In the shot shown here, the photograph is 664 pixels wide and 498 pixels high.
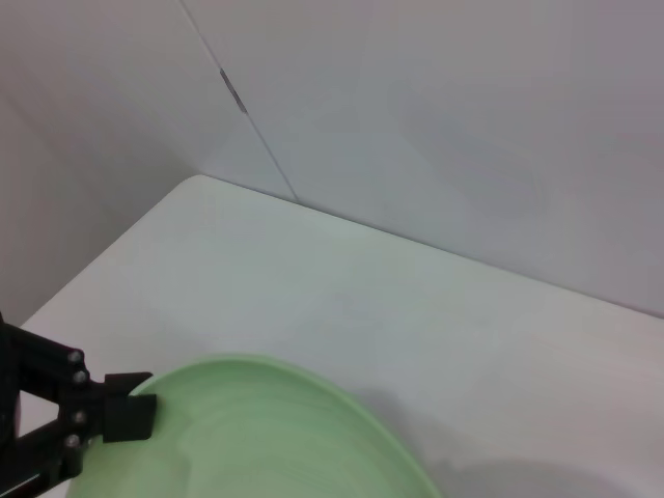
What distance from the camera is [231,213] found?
0.70m

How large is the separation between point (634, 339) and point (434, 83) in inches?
8.15

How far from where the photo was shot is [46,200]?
4.348 feet

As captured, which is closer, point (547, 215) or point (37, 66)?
point (547, 215)

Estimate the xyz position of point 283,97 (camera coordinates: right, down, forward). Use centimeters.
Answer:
(-4.5, -12.5, 51.0)

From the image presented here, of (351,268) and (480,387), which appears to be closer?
(480,387)

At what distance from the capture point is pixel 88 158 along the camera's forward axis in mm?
1140

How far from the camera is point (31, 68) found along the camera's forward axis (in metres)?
0.94

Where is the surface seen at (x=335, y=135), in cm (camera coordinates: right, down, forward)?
(-0.3, -9.2, 49.9)

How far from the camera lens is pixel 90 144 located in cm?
105.5

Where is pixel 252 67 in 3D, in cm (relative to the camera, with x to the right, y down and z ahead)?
(-6.9, -14.7, 50.8)

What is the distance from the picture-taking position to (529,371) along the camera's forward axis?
41.8 cm

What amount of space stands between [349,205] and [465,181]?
0.17 m

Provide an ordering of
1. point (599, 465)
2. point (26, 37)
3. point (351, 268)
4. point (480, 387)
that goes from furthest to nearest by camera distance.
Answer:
point (26, 37)
point (351, 268)
point (480, 387)
point (599, 465)

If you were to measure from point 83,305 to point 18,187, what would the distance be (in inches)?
28.25

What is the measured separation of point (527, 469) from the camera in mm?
372

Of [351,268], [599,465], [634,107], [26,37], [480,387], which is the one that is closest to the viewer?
[634,107]

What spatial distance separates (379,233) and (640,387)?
0.26 m

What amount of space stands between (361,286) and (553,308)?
16.1 cm

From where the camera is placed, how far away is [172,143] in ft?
2.56

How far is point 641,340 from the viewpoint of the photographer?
0.40 metres

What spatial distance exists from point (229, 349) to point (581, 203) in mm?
317

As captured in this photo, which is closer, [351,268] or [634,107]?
[634,107]
